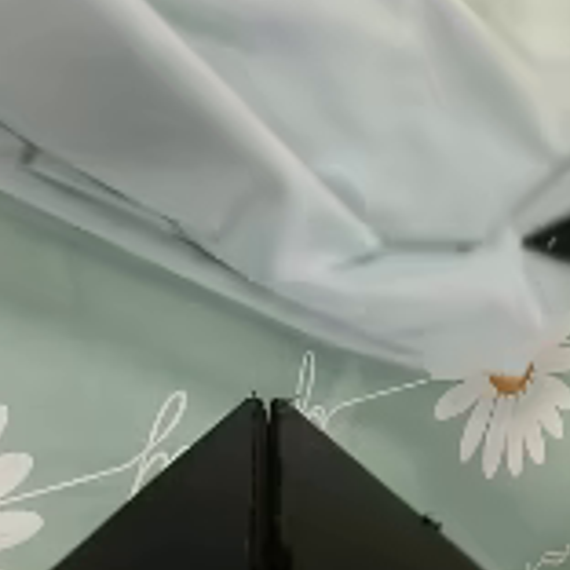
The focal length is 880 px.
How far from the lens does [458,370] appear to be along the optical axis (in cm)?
42.5

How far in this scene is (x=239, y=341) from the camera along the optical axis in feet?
1.14

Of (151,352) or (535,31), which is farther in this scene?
(535,31)

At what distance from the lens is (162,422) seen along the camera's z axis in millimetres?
326

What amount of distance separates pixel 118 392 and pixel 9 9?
0.445 ft

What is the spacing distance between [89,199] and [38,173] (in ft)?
0.07

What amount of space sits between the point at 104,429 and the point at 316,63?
0.18m

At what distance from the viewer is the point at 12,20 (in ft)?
0.94

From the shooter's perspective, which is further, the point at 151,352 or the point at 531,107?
the point at 531,107

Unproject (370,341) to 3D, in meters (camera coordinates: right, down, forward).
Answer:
(0.038, 0.025, 0.390)

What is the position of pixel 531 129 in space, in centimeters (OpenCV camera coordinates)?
(12.7, -8.0, 45.5)

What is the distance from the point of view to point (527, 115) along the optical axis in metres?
0.45

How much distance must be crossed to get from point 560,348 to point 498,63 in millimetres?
156

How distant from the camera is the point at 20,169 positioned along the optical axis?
0.29m

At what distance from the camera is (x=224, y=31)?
0.35 metres

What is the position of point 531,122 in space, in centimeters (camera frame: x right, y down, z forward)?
(12.7, -8.4, 45.3)

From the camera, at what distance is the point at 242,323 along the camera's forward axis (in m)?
0.35

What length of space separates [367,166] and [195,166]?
0.314 ft

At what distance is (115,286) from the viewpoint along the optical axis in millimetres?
315
